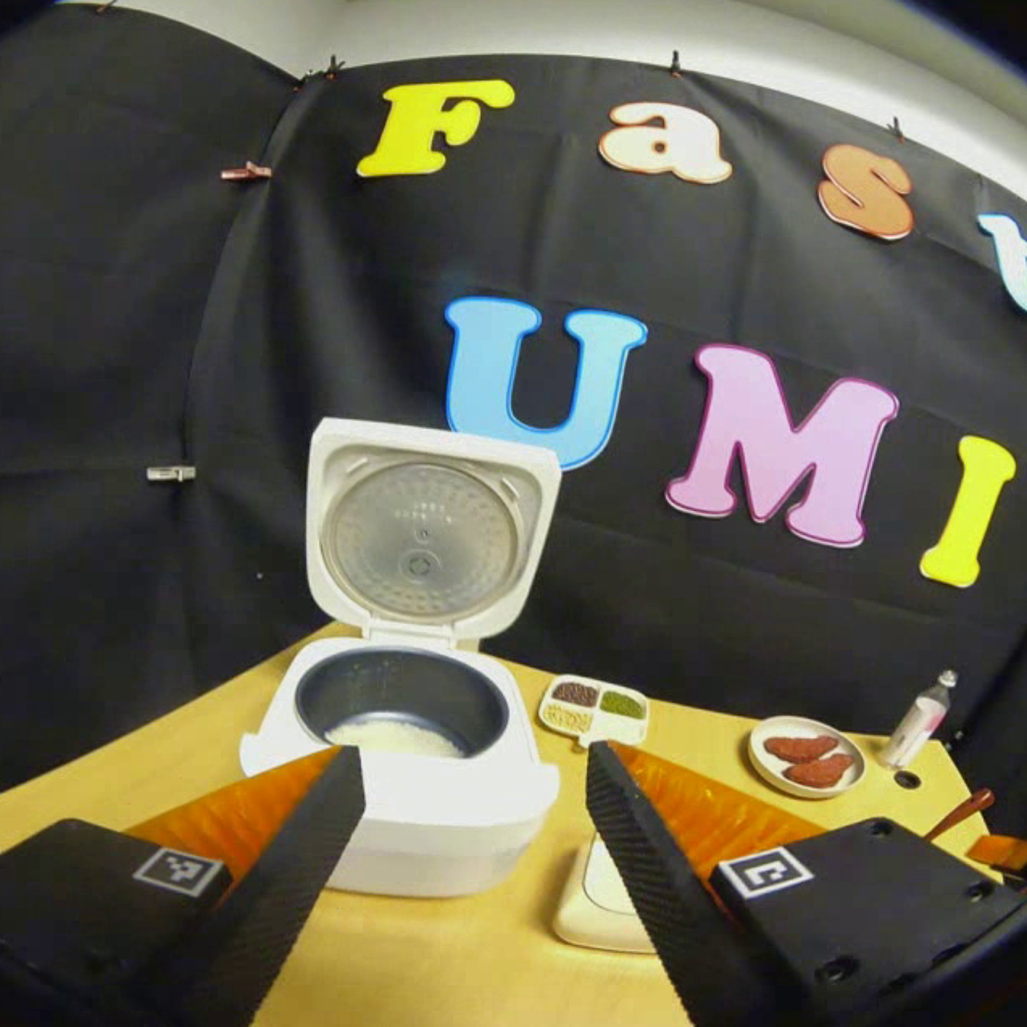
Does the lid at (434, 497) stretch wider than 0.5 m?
nope

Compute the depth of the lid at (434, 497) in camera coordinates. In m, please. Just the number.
0.498

